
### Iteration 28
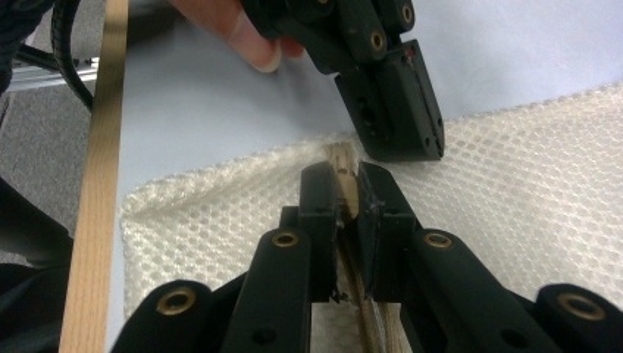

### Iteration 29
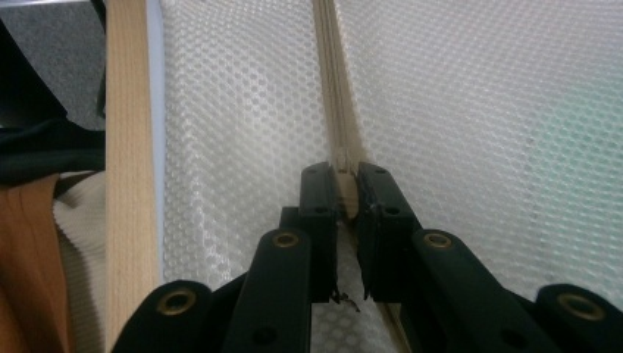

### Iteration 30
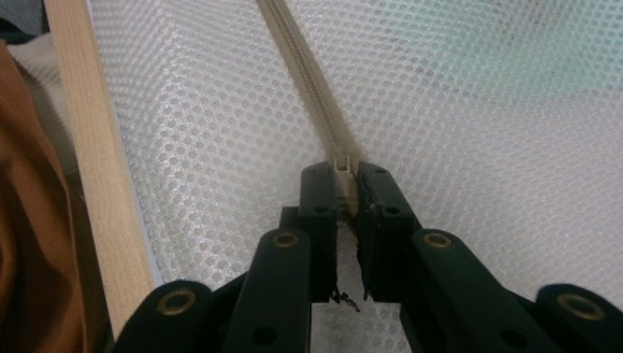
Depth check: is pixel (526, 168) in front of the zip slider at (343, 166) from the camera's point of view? No
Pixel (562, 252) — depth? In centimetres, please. 12.0 centimetres
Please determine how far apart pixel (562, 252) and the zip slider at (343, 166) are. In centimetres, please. 9.0 centimetres
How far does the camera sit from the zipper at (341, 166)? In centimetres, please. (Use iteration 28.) 10.4 centimetres
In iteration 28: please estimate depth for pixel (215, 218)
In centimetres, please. 11.4 centimetres
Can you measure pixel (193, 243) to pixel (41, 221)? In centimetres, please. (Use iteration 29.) 11.0 centimetres
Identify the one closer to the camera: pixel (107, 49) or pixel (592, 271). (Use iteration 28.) Pixel (592, 271)
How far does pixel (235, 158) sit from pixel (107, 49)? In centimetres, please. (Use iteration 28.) 12.2 centimetres
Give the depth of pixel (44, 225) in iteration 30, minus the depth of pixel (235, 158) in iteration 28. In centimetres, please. 4.1 centimetres
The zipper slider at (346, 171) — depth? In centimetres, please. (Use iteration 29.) 10.6 centimetres
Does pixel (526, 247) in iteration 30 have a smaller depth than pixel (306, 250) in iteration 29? No
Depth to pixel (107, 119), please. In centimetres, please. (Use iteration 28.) 16.3 centimetres
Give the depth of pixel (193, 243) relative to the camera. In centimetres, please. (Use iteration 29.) 11.6 centimetres
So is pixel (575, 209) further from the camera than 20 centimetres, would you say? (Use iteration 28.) No
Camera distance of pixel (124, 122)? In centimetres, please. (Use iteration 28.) 14.1 centimetres
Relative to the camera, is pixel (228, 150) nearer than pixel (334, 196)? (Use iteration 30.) No
